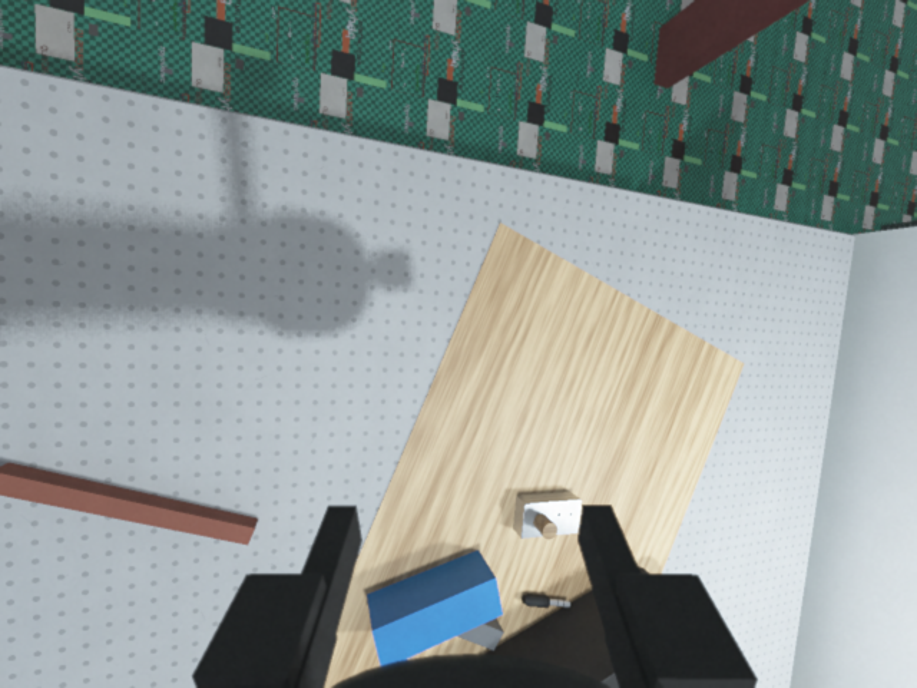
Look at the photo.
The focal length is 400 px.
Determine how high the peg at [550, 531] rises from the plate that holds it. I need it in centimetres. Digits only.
2
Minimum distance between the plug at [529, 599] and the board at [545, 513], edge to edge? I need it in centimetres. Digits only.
7
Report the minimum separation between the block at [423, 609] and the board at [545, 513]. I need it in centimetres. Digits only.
4
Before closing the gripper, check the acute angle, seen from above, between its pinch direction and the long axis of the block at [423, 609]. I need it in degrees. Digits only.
10
